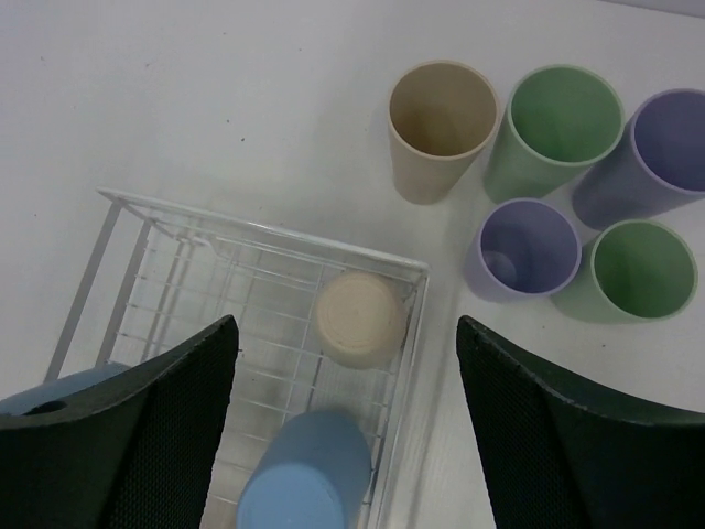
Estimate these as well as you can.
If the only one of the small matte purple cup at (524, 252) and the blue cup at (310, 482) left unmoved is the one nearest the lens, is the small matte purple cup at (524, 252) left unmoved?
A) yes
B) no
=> B
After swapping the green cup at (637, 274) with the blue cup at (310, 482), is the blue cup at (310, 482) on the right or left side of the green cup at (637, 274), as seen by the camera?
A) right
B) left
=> A
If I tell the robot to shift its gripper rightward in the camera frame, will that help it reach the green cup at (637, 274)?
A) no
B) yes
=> B
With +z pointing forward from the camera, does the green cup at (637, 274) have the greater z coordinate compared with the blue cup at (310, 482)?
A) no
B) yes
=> B
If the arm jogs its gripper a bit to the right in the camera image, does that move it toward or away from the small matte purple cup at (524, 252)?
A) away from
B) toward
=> B
